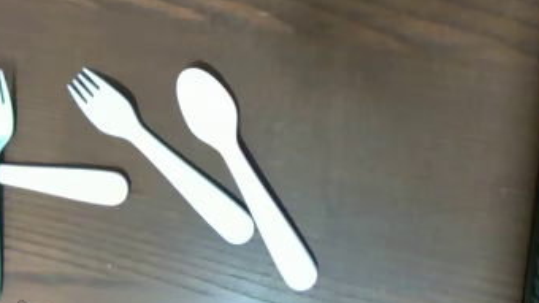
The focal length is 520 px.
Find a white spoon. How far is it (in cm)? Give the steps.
Position in the image: (205, 99)
Edges: (188, 68), (300, 289)
Span in pixels = sqrt((300 - 188)**2 + (289 - 68)**2) = 248 px
Actual span ~ 16.2 cm
Distance = focal length * actual span / span in pixels = 520 * 16.2 / 248 = 34.0 cm
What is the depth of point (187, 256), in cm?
34.3
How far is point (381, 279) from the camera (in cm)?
33.5
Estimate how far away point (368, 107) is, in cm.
33.9
